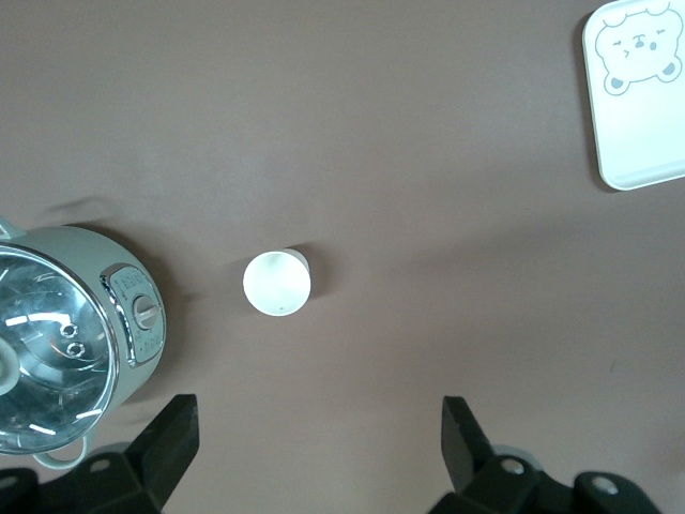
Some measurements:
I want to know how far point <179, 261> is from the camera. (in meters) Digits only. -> 0.557
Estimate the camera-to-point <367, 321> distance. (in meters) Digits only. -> 0.569
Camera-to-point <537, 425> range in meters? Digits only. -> 0.594
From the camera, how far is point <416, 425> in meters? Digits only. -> 0.597
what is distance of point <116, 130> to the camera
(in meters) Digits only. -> 0.526
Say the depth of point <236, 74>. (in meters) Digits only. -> 0.512
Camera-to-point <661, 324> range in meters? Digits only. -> 0.564
